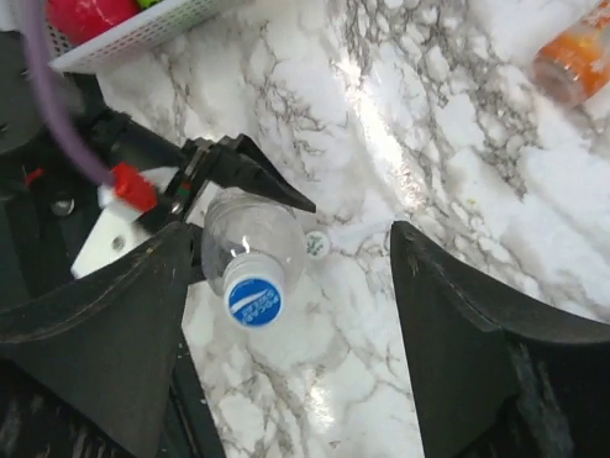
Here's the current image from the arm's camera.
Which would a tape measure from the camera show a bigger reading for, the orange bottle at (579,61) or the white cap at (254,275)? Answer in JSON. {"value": "the orange bottle"}
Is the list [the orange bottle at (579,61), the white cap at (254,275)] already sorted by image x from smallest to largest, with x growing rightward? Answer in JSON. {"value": "no"}
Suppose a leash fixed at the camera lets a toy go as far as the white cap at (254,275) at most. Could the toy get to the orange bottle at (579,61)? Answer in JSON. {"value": "no"}
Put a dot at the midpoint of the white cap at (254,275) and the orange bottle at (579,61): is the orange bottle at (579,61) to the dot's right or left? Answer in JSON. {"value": "right"}
